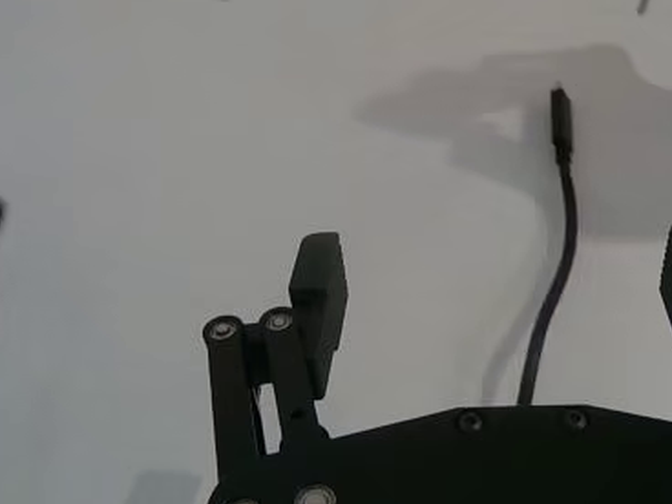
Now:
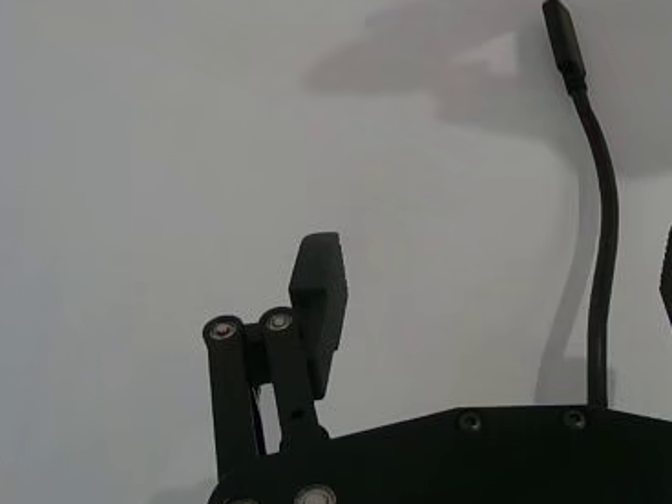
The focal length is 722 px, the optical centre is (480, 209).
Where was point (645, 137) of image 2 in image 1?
[609, 211]
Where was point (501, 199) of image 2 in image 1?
[486, 235]
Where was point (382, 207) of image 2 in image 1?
[391, 222]
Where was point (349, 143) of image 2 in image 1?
[375, 168]
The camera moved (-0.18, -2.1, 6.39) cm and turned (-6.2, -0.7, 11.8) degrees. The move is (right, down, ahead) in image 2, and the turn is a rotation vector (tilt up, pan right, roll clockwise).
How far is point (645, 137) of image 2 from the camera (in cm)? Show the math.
Match in image 1: (609, 211)
Lens distortion: small
With the camera's turn undone = (609, 211) rotated by (6.2, 0.7, -11.8) degrees = (609, 105)
Parallax in x = 609 - 645 = -36 px
Pixels from centre = 609 - 480 = 129 px
Depth = (focal length · move right - pixels from centre · move ahead) / parallax = (722 · (-0.18) - 129 · 6.39) / (-36) = (-129.96 - 824.31) / (-36) = -954.27 / (-36) = 26.5 cm
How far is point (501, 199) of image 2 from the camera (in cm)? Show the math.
Match in image 1: (486, 235)
Lens distortion: small
With the camera's turn undone = (486, 235) rotated by (6.2, 0.7, -11.8) degrees = (492, 155)
Parallax in y = 155 - 199 = -44 px
Pixels from centre = 155 - 209 = -54 px
Depth = (focal length · move down - pixels from centre · move ahead) / parallax = (722 · (-2.1) - (-54) · 6.39) / (-44) = (-1516.2 - (-345.06)) / (-44) = -1171.14 / (-44) = 26.6 cm
